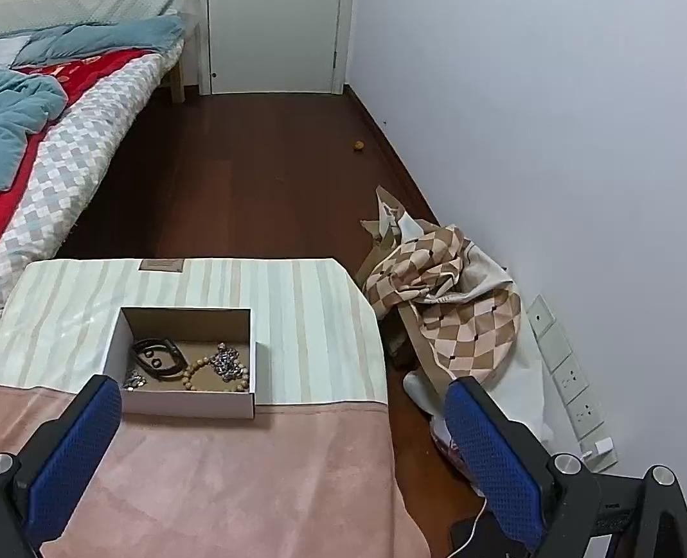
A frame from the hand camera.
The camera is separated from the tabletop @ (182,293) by 21.7 inches.
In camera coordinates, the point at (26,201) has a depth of 24.0 inches.
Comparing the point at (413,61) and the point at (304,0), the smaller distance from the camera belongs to the point at (413,61).
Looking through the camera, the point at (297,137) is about 73.8 inches away.
